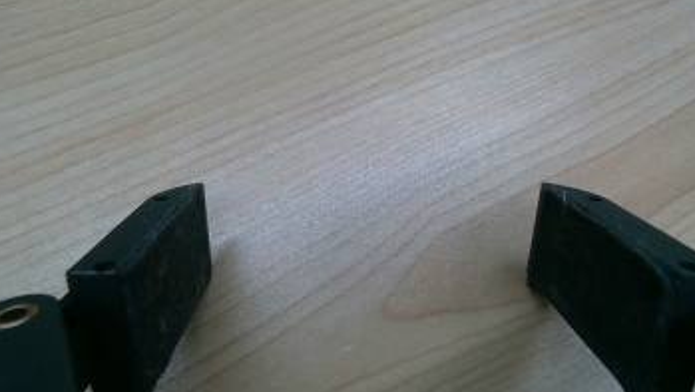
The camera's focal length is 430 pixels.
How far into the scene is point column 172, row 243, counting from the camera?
Depth: 2.9 in.

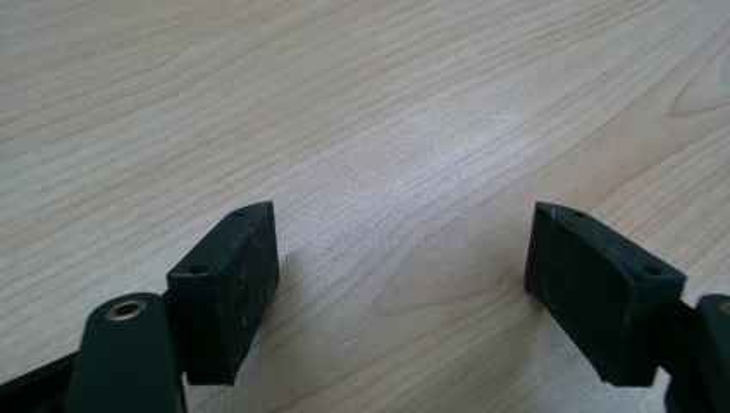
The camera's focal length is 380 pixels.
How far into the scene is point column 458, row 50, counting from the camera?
Depth: 6.0 in.

